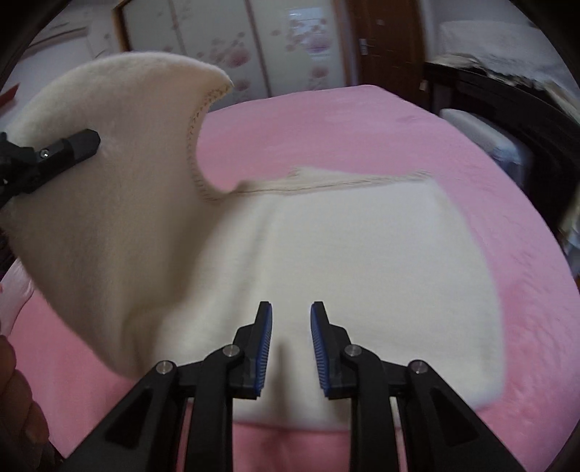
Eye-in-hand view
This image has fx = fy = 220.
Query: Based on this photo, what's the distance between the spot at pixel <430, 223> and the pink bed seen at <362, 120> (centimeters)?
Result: approx. 43.1 cm
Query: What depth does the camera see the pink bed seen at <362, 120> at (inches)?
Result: approx. 19.3 in
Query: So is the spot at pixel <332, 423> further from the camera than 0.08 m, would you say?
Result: yes
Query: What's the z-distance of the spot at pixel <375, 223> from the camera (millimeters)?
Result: approx. 218 mm
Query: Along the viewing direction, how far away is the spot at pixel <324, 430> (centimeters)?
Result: approx. 11.0 cm
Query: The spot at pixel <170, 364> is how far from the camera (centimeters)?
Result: approx. 6.5 cm
